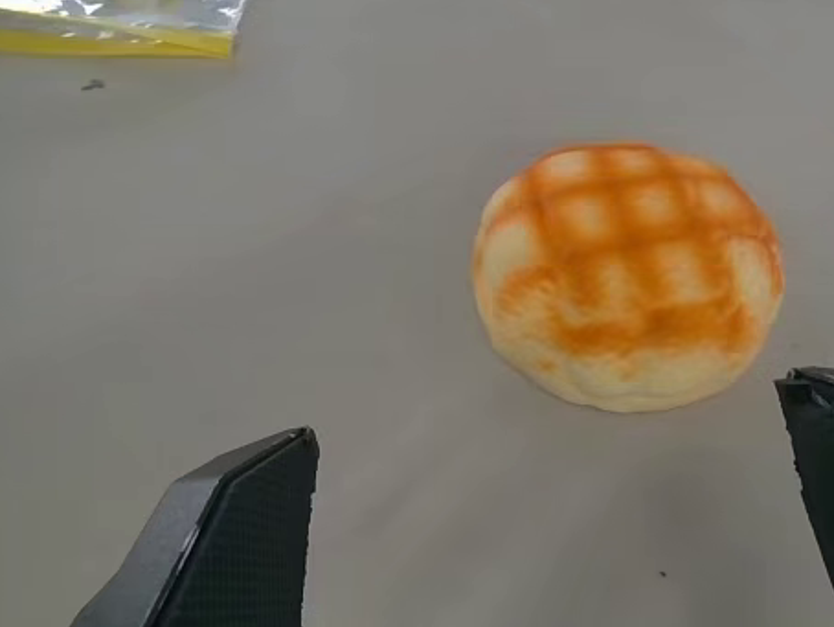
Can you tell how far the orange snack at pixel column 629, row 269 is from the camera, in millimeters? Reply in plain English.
The orange snack at pixel column 629, row 269 appears at a camera distance of 180 mm.
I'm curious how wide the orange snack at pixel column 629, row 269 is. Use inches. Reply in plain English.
Edge to edge, the orange snack at pixel column 629, row 269 spans 3.3 in.
